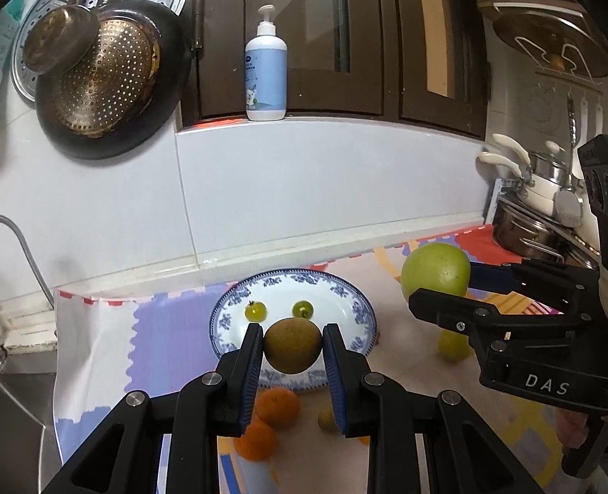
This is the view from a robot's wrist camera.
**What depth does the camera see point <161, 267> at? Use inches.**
Approx. 14 inches.

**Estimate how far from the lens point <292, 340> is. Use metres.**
Approx. 0.11 metres.

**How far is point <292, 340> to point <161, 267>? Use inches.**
Approx. 13 inches.

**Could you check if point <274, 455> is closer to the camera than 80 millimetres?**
No.

